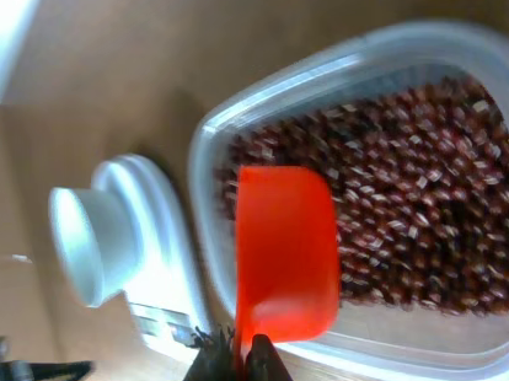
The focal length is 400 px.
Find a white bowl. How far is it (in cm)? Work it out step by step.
Pixel: (94, 231)
Opposite edges: (85, 189), (109, 298)
Apparent size = sqrt((109 - 85)**2 + (298 - 189)**2) = 112 px
Physical size ~ 10.4 cm
Distance = focal length * physical size / apparent size = 400 * 10.4 / 112 = 37.1 cm
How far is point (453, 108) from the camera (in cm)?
14.7
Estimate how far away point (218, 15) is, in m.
0.29
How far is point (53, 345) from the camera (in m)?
1.09
